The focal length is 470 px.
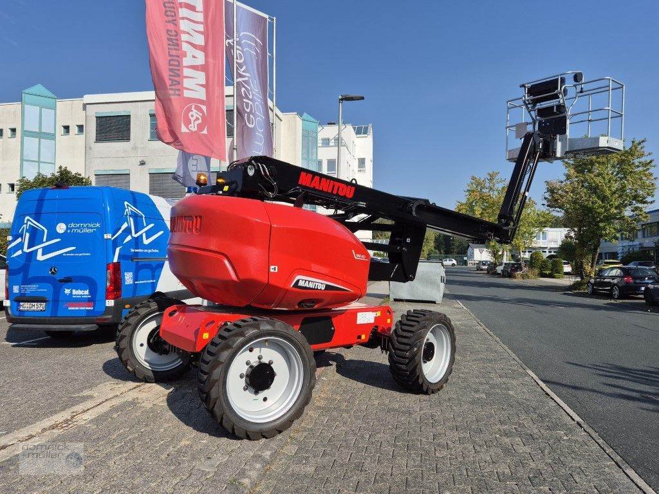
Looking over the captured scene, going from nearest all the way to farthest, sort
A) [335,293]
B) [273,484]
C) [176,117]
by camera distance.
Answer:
[273,484]
[335,293]
[176,117]

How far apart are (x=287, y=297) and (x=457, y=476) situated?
6.65ft

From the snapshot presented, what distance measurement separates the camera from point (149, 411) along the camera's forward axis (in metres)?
4.39

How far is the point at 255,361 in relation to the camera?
3.93 m

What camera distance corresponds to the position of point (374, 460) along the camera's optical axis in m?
3.48

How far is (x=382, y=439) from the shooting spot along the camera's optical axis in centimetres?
390

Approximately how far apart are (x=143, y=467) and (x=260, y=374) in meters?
1.06

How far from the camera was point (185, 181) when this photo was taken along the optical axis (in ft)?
40.5

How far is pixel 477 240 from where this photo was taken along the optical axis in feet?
22.1

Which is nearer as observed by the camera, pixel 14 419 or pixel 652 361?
pixel 14 419

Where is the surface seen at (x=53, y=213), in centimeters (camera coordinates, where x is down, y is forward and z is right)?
(-50, 705, -415)

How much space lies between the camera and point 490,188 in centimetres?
5000

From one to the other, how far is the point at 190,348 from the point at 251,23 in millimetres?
11185

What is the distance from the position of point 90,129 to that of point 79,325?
26.5 meters

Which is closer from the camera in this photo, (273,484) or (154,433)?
(273,484)

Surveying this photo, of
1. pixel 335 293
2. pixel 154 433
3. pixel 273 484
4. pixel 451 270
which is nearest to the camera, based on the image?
pixel 273 484

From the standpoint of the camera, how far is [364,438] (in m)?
3.91

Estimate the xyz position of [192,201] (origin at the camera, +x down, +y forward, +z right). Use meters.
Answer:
(-0.42, 4.38, -1.28)

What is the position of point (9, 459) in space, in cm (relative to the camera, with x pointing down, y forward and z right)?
(151, 333, -227)

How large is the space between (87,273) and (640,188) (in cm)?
2623

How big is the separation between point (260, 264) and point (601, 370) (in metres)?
5.55

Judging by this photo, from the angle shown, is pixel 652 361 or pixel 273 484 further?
pixel 652 361

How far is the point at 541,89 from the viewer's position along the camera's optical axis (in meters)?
7.56
